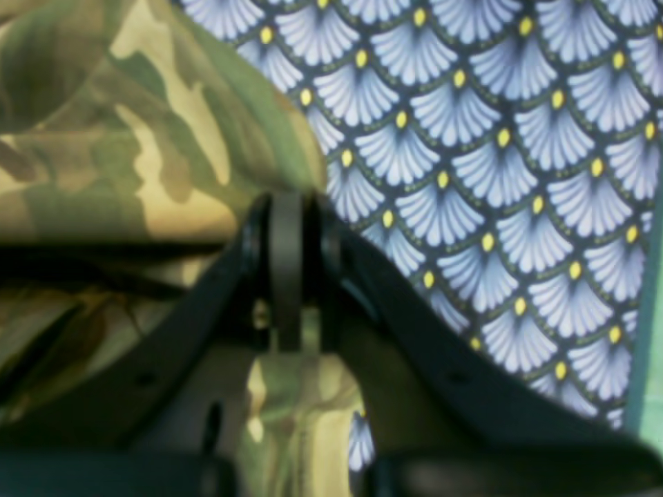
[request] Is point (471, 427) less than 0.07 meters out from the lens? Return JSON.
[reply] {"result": true}
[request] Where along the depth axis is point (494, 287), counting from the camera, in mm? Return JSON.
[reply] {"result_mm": 154}
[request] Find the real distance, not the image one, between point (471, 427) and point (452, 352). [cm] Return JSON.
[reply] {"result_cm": 1.6}
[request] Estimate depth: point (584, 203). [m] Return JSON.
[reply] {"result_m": 0.157}
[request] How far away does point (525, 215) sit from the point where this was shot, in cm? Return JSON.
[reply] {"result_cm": 15.4}
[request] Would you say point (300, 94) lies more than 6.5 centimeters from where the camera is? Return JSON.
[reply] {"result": true}
